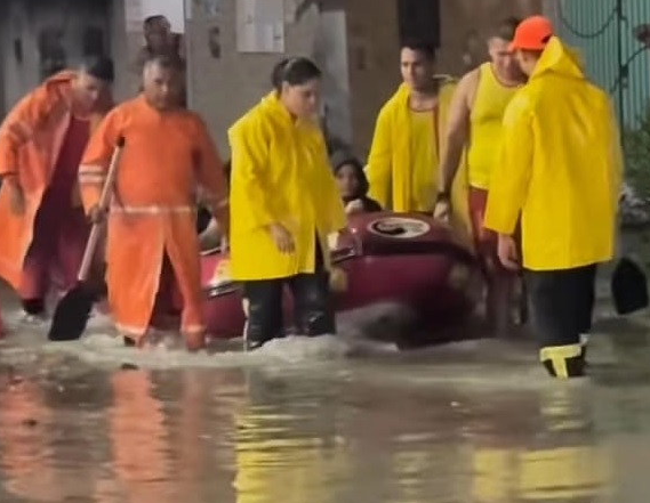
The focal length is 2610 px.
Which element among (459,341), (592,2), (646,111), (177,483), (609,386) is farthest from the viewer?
(592,2)

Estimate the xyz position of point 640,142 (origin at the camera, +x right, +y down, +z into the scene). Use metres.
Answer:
(1.89, -0.66, 15.59)

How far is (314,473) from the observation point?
31.9 feet

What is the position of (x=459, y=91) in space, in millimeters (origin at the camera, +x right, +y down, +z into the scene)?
(744, -883, 14393)

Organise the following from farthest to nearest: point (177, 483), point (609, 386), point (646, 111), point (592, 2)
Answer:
point (592, 2) → point (646, 111) → point (609, 386) → point (177, 483)

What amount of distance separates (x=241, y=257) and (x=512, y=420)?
2.80m

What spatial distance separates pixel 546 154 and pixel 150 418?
2.20 metres

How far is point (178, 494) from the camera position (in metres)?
9.32

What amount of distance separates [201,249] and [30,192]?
1548 mm

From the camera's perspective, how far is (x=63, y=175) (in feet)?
51.2

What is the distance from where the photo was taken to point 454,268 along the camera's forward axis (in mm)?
14195

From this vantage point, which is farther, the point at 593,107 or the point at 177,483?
the point at 593,107

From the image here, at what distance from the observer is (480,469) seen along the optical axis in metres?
9.66

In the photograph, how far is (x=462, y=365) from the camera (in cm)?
1302

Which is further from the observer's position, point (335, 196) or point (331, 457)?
point (335, 196)

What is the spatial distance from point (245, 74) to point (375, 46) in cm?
244

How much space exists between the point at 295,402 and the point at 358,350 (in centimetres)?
198

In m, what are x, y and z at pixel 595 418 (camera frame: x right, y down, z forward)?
(1.14, 0.70, 10.93)

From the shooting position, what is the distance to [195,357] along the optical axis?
13.6 m

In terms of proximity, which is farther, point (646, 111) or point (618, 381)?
point (646, 111)

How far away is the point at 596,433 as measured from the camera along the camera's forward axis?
34.3ft

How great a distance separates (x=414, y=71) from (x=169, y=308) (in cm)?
204

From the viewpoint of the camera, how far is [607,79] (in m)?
19.7
